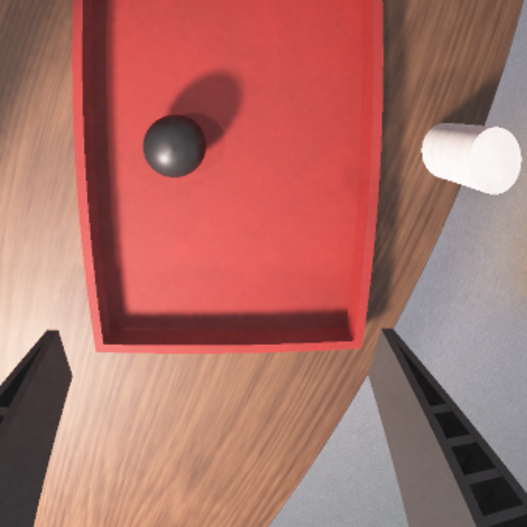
(1) Out of the ball at pixel (175, 145) and the cylinder at pixel (473, 156), which is closer to the end effector?
[A] the ball [B] the cylinder
Solution: A
(2) How far does the tray at pixel (267, 161) sit to either side of the jaws?
[A] left 1.3 inches [B] right 1.3 inches
Solution: B
(3) how far do I still have to push forward to be even with the tray at pixel (267, 161)
[A] 2.0 inches [B] 4.3 inches [C] 0.9 inches [D] 9.3 inches
Solution: D
(4) The surface at (328, 30), left of the hand or right of it?
[A] right [B] left
Solution: A
(5) Depth of the surface at (328, 30) from the viewer?
[A] 18.6 inches [B] 6.6 inches [C] 31.2 inches [D] 11.1 inches
Solution: D
(6) how far sideways is the surface at (75, 256) from the tool tip
[A] right 4.7 inches [B] left 4.7 inches
Solution: B
(7) What's the along-axis gap between the gripper tips and the surface at (75, 256)?
[A] 4.7 inches [B] 1.3 inches [C] 8.7 inches [D] 2.5 inches
Solution: C
